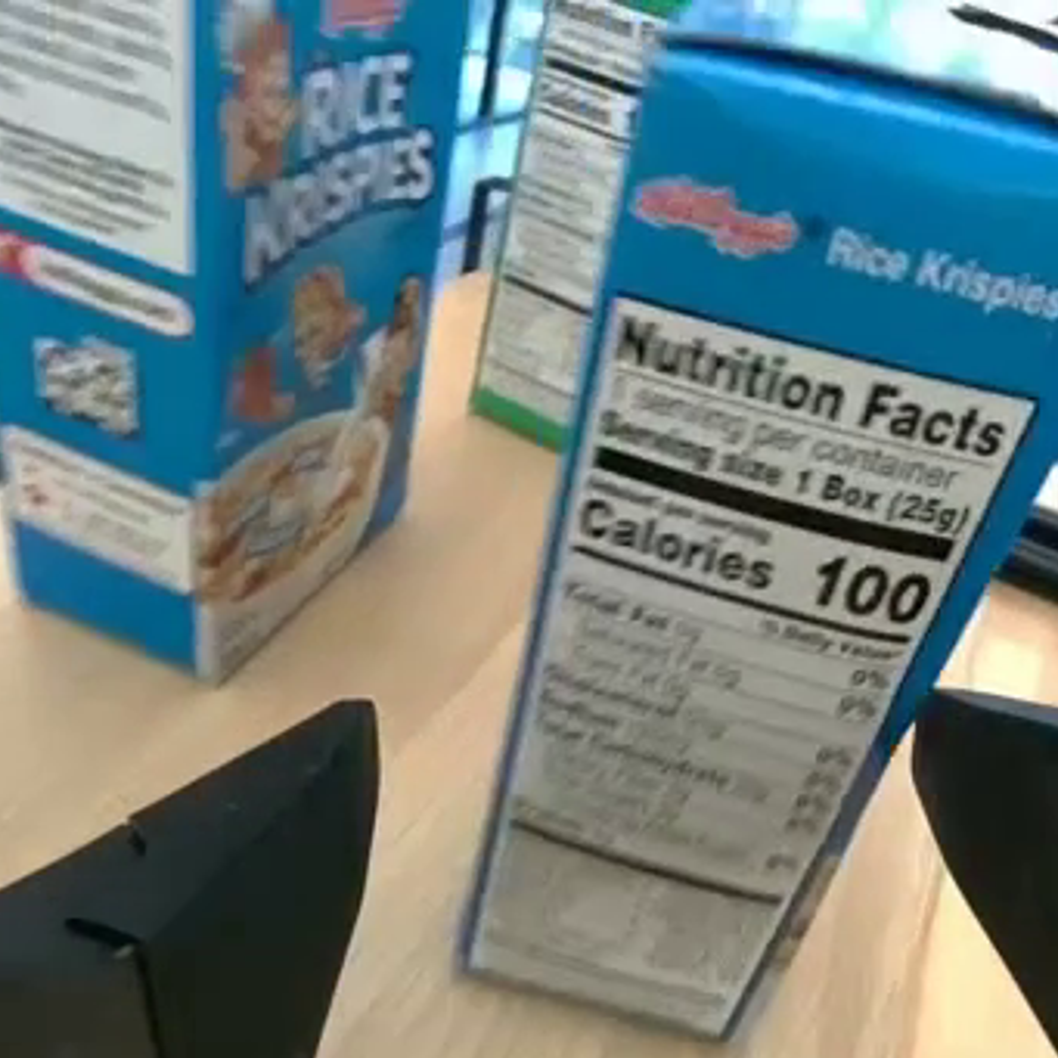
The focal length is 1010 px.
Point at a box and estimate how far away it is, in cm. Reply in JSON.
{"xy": [904, 206], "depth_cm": 7.7}
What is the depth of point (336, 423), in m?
0.178
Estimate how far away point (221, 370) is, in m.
0.142
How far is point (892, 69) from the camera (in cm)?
7.8
